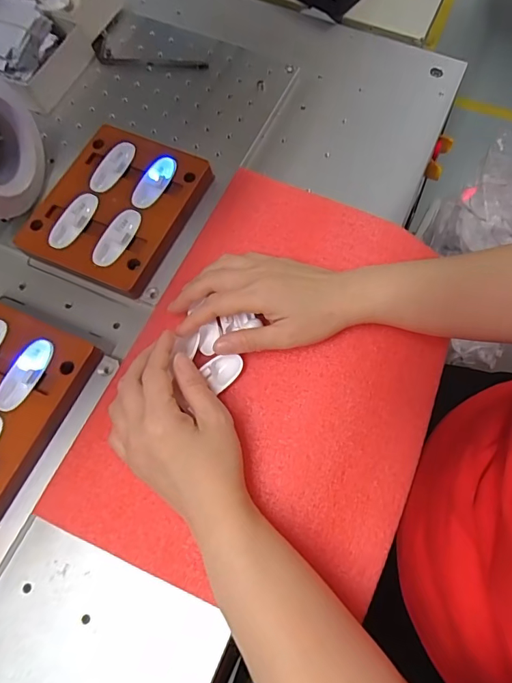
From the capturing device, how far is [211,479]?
0.299 metres

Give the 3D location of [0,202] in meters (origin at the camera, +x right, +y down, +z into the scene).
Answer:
(-0.210, -0.120, 0.404)

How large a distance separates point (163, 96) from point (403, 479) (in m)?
0.457

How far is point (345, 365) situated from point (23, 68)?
43.4 centimetres

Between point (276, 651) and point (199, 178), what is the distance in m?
0.375

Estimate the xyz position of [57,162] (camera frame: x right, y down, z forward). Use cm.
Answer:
(-19.5, -18.4, 47.2)

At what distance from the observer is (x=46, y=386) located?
37.1 centimetres

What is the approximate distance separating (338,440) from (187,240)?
23.3 centimetres

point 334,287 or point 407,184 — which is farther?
point 407,184

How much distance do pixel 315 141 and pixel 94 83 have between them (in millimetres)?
247

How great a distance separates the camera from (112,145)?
436 mm

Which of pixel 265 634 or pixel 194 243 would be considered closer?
pixel 265 634

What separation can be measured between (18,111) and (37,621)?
16.19 inches

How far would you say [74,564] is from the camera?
348 mm

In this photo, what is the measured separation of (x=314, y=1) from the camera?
1.644 feet

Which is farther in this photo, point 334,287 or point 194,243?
point 194,243

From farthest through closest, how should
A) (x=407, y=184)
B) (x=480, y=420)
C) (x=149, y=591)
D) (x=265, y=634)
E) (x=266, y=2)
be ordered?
(x=266, y=2) > (x=407, y=184) > (x=480, y=420) > (x=149, y=591) > (x=265, y=634)

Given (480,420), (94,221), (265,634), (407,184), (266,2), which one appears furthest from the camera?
(266,2)

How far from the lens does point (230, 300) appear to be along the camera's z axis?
33.9 centimetres

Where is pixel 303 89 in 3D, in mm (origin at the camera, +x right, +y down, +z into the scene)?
(58, -280, 469)

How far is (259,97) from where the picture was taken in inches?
18.34

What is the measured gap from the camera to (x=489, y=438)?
1.130 feet

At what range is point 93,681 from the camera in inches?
12.68
